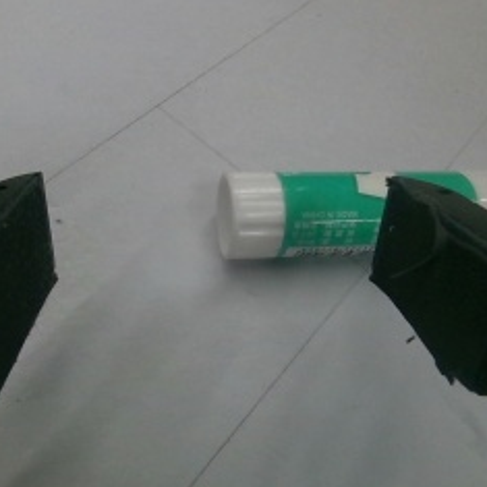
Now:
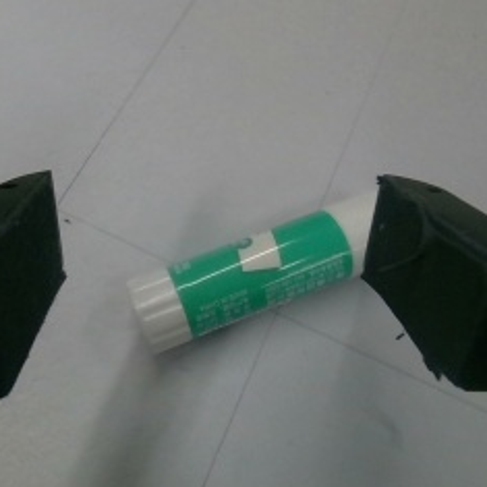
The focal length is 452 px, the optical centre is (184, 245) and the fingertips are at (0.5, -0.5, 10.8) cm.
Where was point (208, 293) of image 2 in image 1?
[317, 200]
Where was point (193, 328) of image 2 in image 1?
[287, 236]
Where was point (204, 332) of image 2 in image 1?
[293, 249]
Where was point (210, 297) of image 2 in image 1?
[317, 206]
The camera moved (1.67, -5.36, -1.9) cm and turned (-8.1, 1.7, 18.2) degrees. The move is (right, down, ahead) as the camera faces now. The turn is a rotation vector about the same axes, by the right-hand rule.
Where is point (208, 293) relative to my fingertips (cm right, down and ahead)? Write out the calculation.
Match in image 1: (317, 200)
Lens distortion: small
Without the rotation = (317, 200) rotated by (8.1, -1.7, -18.2) degrees = (275, 97)
Parallax in y = 97 - 293 = -196 px
Pixels from centre = 97 - 245 = -148 px
Depth = (focal length * move down - pixels from centre * move ahead) / parallax = (452 * (-5.36) - (-148) * (-1.9)) / (-196) = (-2422.72 - 281.2) / (-196) = -2703.92 / (-196) = 13.8 cm
Right of the camera = (x - centre x) * depth / focal length = (208 - 184) * 13.8 / 452 = 0.7 cm
Down from the camera = (y - centre y) * depth / focal length = (293 - 245) * 13.8 / 452 = 1.5 cm
From the fingertips = (right, down, depth) - fingertips = (0.7, 1.5, 13.8) - (0.5, -0.5, 10.8) = (0.2, 2.0, 3.0) cm
Would closing now pinch that exact spot? no
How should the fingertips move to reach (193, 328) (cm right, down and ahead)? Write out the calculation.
Match in image 1: (287, 236)
Lens distortion: small
Without the rotation = (287, 236) rotated by (8.1, -1.7, -18.2) degrees = (257, 143)
Parallax in y = 143 - 328 = -185 px
Pixels from centre = 143 - 245 = -102 px
Depth = (focal length * move down - pixels from centre * move ahead) / parallax = (452 * (-5.36) - (-102) * (-1.9)) / (-185) = (-2422.72 - 193.8) / (-185) = -2616.52 / (-185) = 14.1 cm
Right of the camera = (x - centre x) * depth / focal length = (193 - 184) * 14.1 / 452 = 0.3 cm
Down from the camera = (y - centre y) * depth / focal length = (328 - 245) * 14.1 / 452 = 2.6 cm
From the fingertips = (right, down, depth) - fingertips = (0.3, 2.6, 14.1) - (0.5, -0.5, 10.8) = (-0.2, 3.1, 3.3) cm
Would closing now pinch that exact spot? no
